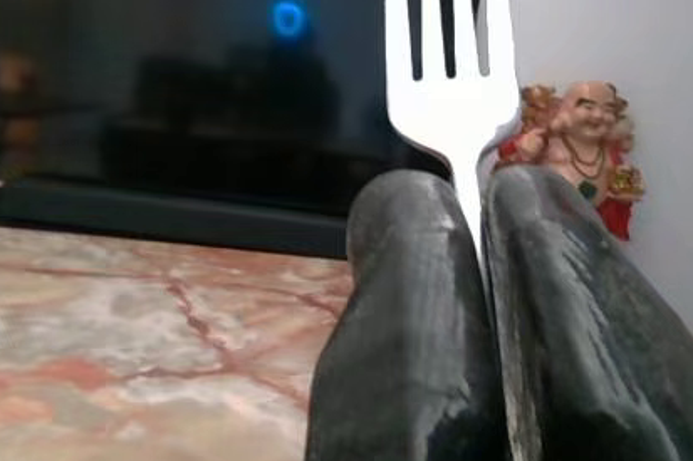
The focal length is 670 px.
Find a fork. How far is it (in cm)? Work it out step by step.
Pixel: (453, 118)
Endpoints: (386, 78), (515, 76)
Span in the image = √((515 − 386)² + (78 − 76)²) = 129 px
Real span ≈ 2.3 cm
Distance = focal length × real span / span in the image = 670 × 2.3 / 129 = 11.9 cm
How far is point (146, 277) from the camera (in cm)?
71.4
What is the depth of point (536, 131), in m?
1.372
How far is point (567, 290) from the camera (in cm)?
6.5
